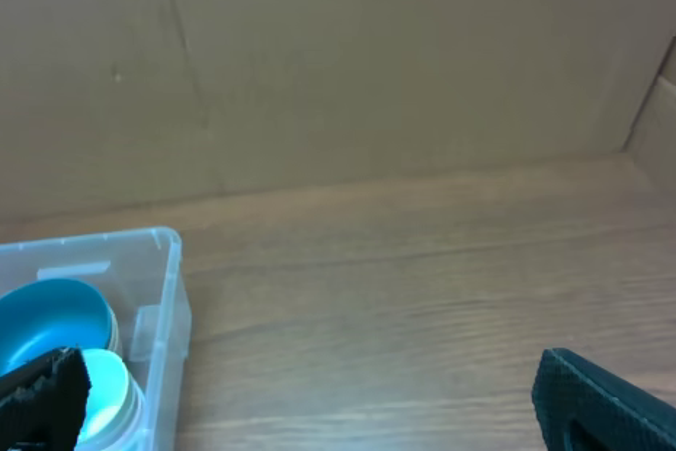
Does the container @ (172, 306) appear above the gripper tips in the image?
Yes.
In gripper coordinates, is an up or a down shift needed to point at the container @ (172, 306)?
It's down.
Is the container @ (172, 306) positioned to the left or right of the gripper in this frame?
My answer: left.
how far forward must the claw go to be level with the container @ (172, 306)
That'd be 31.2 centimeters.
